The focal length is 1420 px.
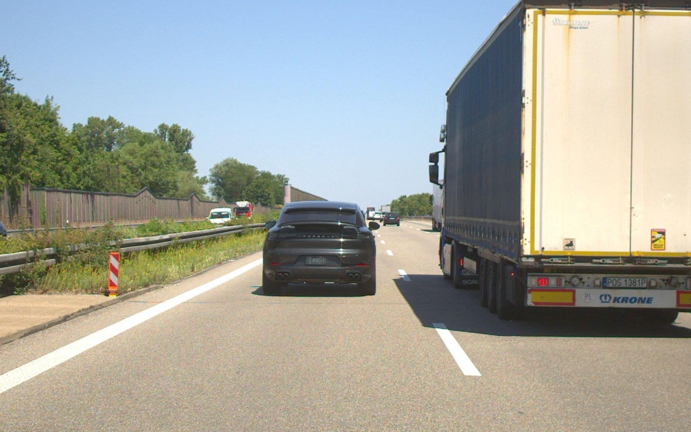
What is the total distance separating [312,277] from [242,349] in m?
7.62

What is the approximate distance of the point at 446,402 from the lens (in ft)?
36.1

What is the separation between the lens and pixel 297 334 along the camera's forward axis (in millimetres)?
16707

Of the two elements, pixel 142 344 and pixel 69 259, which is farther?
pixel 69 259

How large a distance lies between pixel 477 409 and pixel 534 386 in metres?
1.50

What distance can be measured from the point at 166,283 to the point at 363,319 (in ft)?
26.1

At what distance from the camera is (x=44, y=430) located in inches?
373

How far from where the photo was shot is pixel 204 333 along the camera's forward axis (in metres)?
16.7

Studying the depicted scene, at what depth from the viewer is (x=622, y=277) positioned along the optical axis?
16996 millimetres

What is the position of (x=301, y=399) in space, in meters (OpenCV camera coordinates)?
(-0.34, 1.42, 11.09)

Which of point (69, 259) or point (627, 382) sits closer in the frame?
point (627, 382)

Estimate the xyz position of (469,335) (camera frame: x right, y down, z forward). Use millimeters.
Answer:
(1466, 1409, 16774)

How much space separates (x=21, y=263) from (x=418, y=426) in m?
12.7

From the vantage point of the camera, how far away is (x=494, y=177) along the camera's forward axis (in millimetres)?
21064

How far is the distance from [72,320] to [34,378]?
19.0 feet

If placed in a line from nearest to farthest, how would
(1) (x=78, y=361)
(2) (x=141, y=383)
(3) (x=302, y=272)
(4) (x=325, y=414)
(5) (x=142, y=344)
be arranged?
(4) (x=325, y=414)
(2) (x=141, y=383)
(1) (x=78, y=361)
(5) (x=142, y=344)
(3) (x=302, y=272)

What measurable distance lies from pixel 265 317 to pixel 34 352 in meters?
5.39

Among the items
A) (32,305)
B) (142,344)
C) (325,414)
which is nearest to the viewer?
(325,414)

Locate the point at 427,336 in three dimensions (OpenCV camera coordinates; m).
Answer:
(0.95, 1.39, 16.47)

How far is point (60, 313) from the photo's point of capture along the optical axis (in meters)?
18.3

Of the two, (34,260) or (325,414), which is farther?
(34,260)

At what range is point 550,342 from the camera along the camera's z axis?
15.9 meters

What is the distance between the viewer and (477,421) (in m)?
9.97
